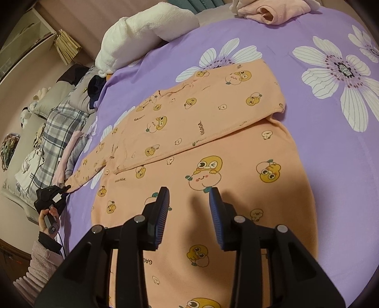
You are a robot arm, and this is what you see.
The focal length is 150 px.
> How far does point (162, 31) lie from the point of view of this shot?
33.1 cm
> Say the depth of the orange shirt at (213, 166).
16.5 cm
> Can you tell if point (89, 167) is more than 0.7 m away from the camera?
Nope
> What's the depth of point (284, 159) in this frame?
12.2 cm
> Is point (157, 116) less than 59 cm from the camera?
Yep
